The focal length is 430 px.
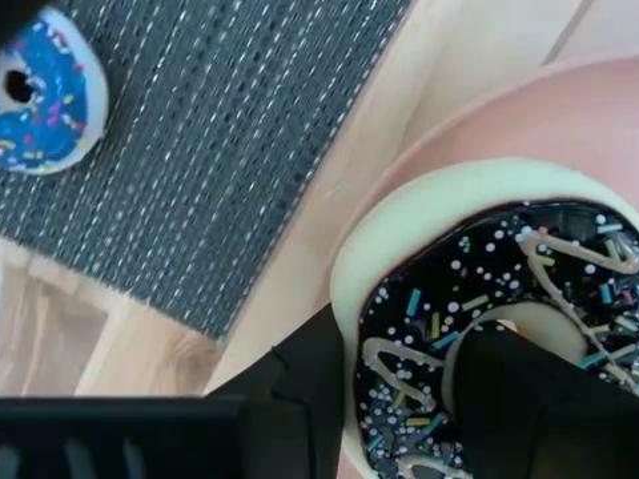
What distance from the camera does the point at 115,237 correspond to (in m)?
0.15

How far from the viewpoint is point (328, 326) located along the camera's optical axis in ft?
0.28

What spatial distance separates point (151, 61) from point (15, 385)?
0.436 ft

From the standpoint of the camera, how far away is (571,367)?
0.07 meters

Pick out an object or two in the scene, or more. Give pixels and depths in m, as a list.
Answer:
- dark brown frosted donut [557,288]: 0.080 m

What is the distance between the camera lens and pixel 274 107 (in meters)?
0.14

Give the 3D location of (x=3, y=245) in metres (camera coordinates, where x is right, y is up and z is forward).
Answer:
(-0.109, -0.002, 0.160)

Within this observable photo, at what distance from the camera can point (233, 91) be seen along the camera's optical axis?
0.457 feet

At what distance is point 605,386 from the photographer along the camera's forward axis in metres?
0.06

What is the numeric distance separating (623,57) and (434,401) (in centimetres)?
10.0

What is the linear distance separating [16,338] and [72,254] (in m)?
0.04

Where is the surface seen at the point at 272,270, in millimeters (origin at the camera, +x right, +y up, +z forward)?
(-16, -11, 154)

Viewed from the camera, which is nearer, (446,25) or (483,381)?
(483,381)

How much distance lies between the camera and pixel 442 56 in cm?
13.2

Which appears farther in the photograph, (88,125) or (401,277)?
(88,125)

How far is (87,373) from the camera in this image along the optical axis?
171 millimetres

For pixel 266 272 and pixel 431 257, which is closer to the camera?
pixel 431 257
